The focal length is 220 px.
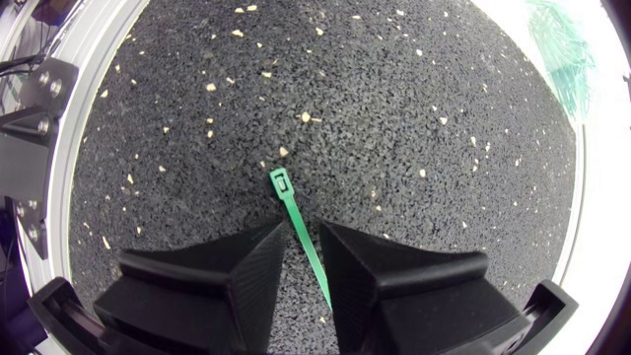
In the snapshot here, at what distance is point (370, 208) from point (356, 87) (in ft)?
0.227

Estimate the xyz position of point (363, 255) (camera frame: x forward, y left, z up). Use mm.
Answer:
(56, -15, -24)

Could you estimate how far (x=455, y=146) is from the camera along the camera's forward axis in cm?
12.6

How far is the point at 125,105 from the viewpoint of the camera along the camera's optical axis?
10.9cm

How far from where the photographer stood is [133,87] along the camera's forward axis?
110mm

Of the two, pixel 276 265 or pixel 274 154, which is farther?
pixel 274 154

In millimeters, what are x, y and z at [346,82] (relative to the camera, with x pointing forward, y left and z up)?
(121, -23, 48)

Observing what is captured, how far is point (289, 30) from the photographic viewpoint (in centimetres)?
11.9

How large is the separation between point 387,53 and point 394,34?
2.0 centimetres

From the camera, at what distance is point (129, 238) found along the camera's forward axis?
0.348ft

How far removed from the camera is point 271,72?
0.386ft

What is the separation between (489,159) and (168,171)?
219mm

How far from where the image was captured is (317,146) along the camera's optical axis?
118 millimetres

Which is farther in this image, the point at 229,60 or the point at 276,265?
the point at 229,60

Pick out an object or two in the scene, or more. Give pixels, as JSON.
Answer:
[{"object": "single green cable tie", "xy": [300, 228]}]

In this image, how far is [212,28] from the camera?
0.379 feet

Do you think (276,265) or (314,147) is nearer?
(276,265)
